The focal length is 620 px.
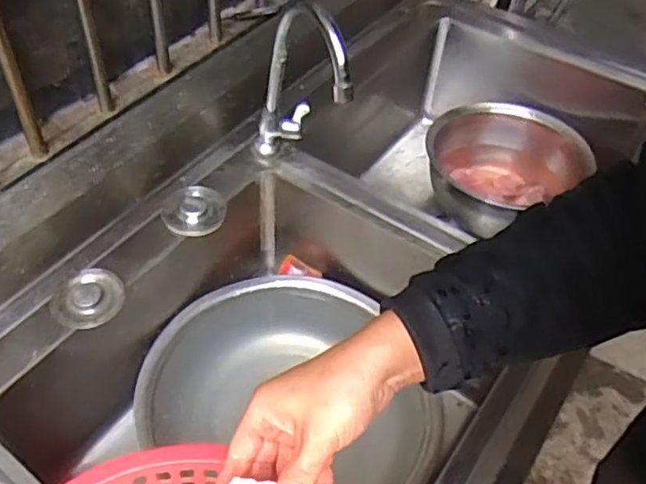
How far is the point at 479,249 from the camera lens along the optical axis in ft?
1.530

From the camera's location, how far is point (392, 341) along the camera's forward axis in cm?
42.7

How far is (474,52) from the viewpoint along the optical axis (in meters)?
1.213

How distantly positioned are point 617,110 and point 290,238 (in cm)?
63.3

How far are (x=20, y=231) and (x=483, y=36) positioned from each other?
91.1 cm

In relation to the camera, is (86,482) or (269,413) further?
(86,482)

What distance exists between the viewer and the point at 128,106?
76.8 cm

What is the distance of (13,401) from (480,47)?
1.003 m

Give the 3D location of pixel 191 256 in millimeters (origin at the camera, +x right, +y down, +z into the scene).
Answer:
(-187, 20, 864)

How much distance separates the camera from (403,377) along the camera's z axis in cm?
44.2

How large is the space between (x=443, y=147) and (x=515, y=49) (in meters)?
0.241

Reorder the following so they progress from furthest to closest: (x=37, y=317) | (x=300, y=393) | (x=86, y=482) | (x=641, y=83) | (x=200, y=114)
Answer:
(x=641, y=83) > (x=200, y=114) > (x=37, y=317) > (x=86, y=482) > (x=300, y=393)

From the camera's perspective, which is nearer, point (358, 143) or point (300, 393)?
point (300, 393)

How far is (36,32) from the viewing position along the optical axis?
2.287 ft

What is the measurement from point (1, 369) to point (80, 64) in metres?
0.385

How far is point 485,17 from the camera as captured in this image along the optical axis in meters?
1.227

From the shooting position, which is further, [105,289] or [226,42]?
[226,42]

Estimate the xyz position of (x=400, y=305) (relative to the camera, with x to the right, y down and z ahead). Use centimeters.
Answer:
(5.4, 4.5, 44.6)

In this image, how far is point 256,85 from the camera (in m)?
0.894

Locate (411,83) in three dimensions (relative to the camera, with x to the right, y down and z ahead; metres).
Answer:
(0.169, -0.306, 1.210)

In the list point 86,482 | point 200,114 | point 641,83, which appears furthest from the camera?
point 641,83

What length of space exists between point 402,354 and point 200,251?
0.518 meters

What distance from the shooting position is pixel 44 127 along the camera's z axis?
766 millimetres
